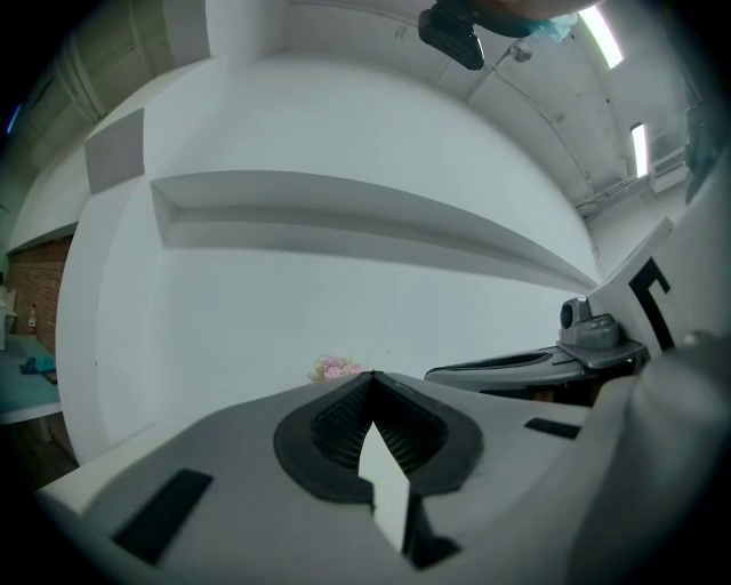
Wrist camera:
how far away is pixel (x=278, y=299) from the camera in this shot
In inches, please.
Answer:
Close to 17.1 inches.
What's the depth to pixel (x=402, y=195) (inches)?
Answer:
It's about 16.7 inches away.
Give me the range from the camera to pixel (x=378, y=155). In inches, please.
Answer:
Its depth is about 14.8 inches.
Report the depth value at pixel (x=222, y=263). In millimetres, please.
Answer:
It's 407 millimetres away.
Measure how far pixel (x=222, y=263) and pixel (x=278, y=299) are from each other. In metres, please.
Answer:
Straight line: 0.206 metres.
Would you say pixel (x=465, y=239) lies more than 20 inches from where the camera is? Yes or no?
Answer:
yes
